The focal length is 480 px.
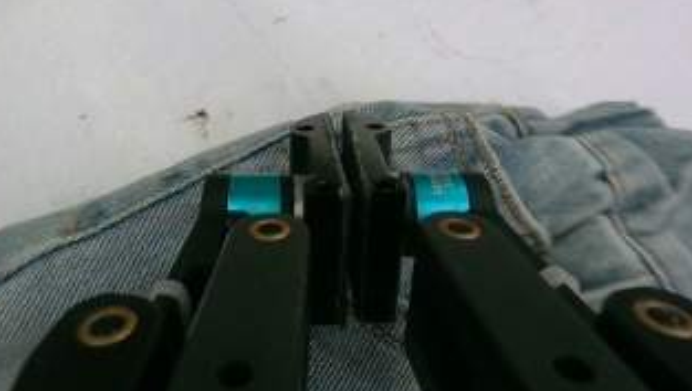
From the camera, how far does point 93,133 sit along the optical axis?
6.59 inches

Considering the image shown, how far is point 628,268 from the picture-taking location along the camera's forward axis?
0.137 m

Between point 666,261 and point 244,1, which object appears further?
point 244,1

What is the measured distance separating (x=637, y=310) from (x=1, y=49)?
22.6 cm

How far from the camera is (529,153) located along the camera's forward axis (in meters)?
0.157

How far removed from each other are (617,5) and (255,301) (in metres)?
0.230

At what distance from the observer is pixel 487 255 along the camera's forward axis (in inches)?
2.83

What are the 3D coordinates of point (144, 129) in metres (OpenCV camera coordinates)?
(-0.074, -0.024, 0.170)

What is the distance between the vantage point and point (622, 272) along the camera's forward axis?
0.137 metres

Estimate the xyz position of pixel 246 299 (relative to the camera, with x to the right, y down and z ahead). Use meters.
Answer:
(-0.013, 0.013, 0.060)

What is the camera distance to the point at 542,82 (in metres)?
0.196

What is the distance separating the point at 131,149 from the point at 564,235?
144 mm

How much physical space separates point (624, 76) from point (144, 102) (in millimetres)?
189

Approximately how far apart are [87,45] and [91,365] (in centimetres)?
17.7

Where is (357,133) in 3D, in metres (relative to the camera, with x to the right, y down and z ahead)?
(0.002, -0.014, 0.108)

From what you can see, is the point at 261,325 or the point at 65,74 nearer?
the point at 261,325

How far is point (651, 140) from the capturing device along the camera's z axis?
0.171m

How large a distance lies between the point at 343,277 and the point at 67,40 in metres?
0.168

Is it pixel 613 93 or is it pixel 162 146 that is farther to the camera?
pixel 613 93

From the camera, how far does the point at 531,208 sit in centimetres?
14.7

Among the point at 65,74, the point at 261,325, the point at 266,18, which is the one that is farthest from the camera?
the point at 266,18

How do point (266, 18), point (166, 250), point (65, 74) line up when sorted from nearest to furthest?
point (166, 250) → point (65, 74) → point (266, 18)

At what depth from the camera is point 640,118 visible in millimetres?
180
